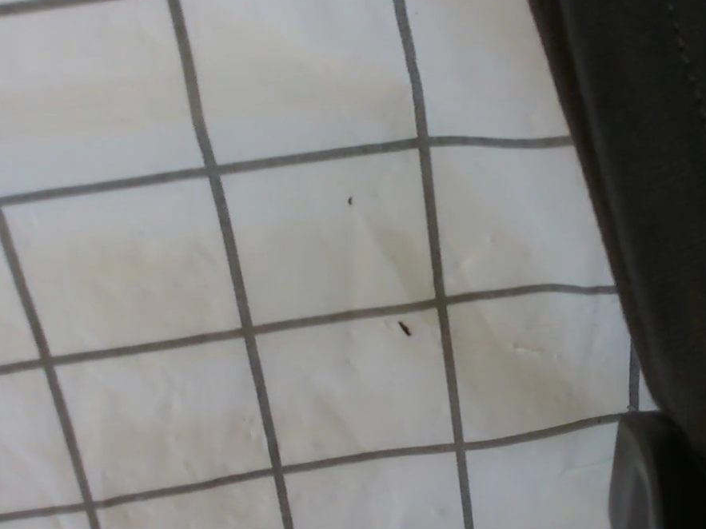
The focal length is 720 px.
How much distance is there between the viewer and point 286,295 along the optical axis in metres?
0.185

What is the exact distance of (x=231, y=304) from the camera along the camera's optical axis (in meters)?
0.187

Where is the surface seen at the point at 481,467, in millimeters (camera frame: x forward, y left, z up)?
(95, -17, -27)

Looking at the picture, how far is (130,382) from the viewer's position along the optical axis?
193 millimetres

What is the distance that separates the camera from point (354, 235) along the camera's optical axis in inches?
7.14

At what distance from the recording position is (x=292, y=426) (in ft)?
0.649

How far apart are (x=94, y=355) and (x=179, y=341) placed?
0.070ft

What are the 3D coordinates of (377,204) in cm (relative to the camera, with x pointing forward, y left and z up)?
(17.9, -0.6, 1.5)

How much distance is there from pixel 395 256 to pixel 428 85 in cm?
4.3

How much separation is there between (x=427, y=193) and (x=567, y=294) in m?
0.047

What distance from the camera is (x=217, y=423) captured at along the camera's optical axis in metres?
0.197

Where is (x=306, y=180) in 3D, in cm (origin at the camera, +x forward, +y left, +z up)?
(17.7, 1.1, 2.0)

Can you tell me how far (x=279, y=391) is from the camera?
19.4cm

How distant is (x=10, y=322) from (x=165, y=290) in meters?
0.040

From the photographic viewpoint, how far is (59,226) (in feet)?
0.590

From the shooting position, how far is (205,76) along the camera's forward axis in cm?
17.1

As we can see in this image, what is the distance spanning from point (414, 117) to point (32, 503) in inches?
5.77

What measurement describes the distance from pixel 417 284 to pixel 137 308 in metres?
0.071
